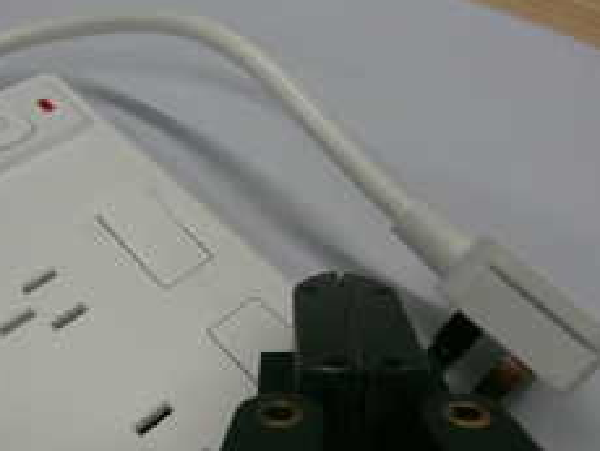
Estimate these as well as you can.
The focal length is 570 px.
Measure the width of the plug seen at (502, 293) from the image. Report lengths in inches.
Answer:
0.6 inches
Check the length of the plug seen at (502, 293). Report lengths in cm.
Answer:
5.2 centimeters
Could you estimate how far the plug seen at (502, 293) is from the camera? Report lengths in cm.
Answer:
11.6 centimeters
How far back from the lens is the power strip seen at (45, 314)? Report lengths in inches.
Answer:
4.8 inches
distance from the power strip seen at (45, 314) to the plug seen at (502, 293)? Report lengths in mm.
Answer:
96 millimeters
